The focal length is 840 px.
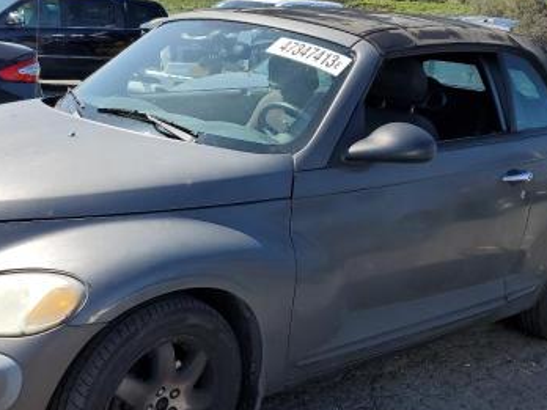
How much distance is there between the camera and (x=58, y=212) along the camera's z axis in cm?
265

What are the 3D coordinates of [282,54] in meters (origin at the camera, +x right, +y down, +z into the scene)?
(0.03, -0.65, 3.67)

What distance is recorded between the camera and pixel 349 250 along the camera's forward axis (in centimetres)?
332

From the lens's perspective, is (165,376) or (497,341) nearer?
(165,376)

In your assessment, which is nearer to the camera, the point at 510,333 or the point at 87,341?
the point at 87,341

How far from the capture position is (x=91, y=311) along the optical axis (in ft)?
8.09

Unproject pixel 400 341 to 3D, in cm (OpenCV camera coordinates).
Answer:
(55, 60, 370)

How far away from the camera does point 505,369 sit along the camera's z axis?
4.52 m

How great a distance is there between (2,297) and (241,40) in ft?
6.07

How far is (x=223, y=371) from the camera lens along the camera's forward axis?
2938 mm

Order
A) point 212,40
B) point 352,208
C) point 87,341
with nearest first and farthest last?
point 87,341, point 352,208, point 212,40

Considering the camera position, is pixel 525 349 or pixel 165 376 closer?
pixel 165 376

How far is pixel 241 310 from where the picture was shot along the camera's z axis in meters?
2.97

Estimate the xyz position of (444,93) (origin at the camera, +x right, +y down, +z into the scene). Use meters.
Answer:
(0.93, -0.61, 4.71)

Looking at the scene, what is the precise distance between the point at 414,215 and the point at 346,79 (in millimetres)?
640

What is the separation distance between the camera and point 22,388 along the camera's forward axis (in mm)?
2394

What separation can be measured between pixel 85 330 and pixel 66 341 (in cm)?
6

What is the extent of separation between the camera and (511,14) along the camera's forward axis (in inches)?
1620

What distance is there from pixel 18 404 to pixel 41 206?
2.06 feet

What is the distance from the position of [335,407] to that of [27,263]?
5.83 ft

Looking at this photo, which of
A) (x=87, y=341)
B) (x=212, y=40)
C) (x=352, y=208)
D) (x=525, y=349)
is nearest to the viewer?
(x=87, y=341)

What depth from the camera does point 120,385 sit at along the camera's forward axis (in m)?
2.64

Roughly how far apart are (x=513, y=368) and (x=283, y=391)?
1.58 meters
